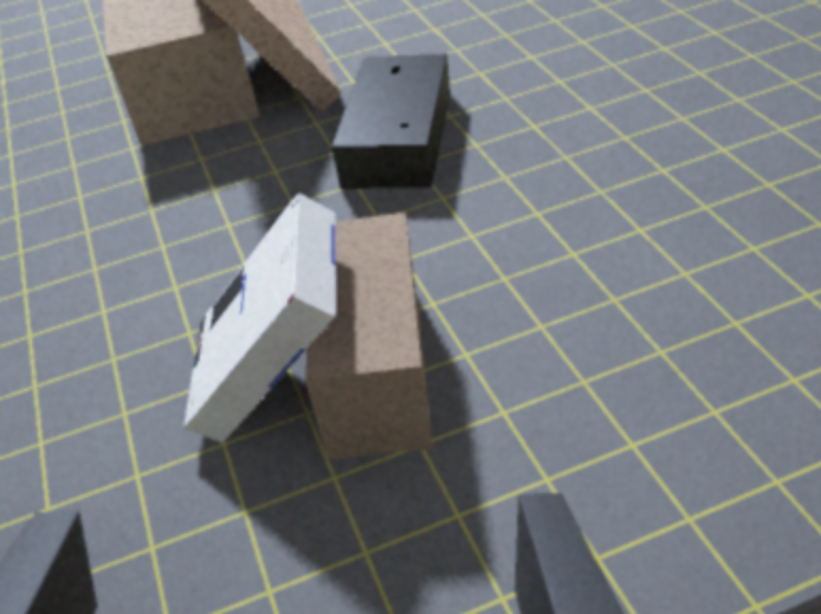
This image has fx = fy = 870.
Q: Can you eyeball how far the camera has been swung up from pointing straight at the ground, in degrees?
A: 47 deg
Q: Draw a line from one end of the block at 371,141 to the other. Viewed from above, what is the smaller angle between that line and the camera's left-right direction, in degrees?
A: 82 deg
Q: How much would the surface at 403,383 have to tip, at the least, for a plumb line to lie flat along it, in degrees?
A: 0 deg
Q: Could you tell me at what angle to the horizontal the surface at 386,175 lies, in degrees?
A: 90 deg
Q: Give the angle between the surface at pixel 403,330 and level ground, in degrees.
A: 0 deg
